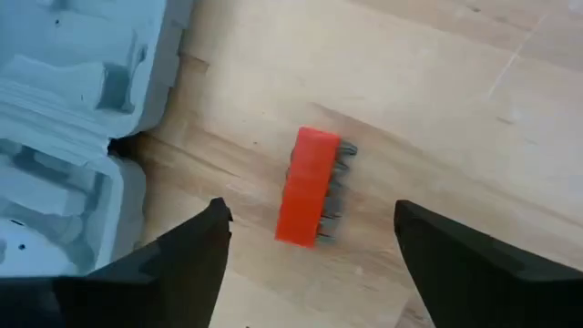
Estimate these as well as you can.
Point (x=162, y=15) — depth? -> 12.4 cm
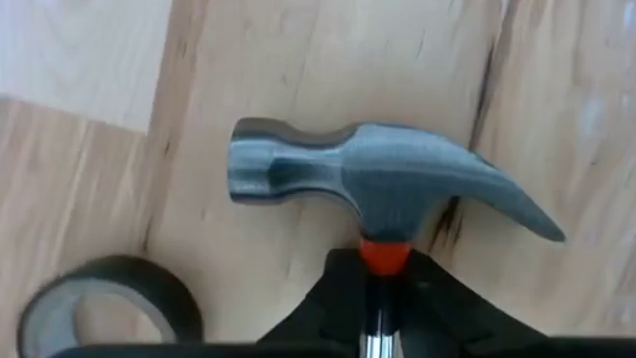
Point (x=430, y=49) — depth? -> 8.7 cm
